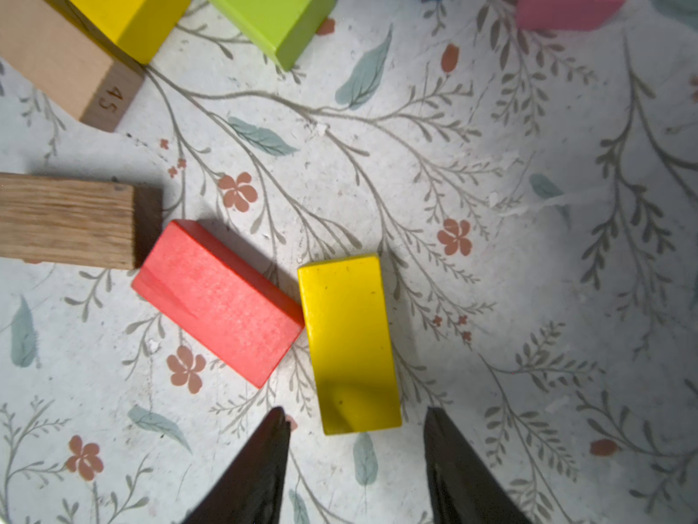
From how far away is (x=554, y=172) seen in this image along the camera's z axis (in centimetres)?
10.9

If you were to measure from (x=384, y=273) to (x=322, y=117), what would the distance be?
6.2cm

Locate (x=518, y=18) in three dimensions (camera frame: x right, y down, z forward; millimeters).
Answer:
(60, -81, 101)

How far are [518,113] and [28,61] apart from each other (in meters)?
0.176

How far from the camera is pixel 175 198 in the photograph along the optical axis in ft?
0.397

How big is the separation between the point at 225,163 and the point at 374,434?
0.398 feet

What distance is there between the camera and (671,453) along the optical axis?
0.117 m

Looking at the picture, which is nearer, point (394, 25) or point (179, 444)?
point (394, 25)

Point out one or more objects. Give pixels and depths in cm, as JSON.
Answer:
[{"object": "yellow wooden block", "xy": [349, 341], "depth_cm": 10.7}]

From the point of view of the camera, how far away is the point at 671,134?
104 millimetres

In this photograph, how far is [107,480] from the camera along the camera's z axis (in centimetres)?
13.7

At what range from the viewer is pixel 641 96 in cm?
10.4

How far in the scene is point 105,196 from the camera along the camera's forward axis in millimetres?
107

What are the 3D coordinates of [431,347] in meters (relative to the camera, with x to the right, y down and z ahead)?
(0.034, 0.033, 0.120)

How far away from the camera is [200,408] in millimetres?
130

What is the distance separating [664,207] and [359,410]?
0.136 m
